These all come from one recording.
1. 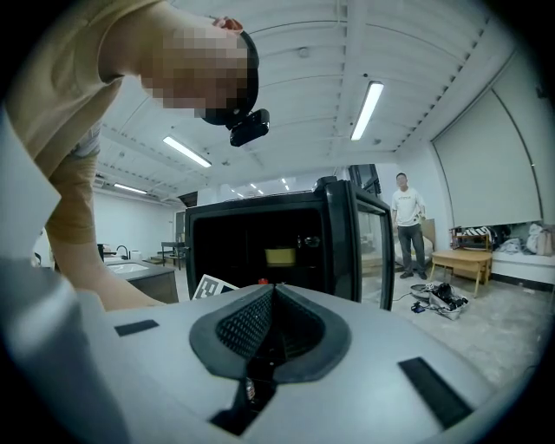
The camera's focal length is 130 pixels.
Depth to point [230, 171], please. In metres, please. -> 3.58 m.
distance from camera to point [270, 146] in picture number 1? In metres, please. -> 2.65 m.
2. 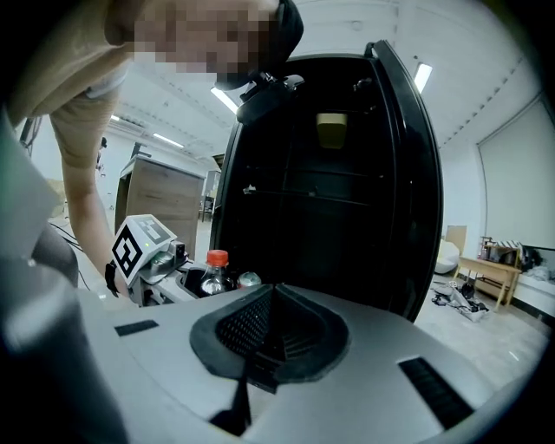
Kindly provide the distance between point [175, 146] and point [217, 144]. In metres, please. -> 1.82 m.
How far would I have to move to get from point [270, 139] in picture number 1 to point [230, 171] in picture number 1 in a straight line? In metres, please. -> 1.72 m.
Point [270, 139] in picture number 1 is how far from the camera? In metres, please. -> 2.43 m.
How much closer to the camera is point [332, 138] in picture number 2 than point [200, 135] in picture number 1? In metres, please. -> 1.63 m.
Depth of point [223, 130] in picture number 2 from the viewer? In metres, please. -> 3.16 m.
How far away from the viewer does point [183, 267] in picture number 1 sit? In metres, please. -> 3.45 m.
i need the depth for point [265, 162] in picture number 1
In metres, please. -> 3.34 m.
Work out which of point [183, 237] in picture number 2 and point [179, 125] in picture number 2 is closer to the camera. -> Point [183, 237] in picture number 2.
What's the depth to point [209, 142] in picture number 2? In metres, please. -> 4.04 m.
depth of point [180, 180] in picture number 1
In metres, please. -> 3.65 m.
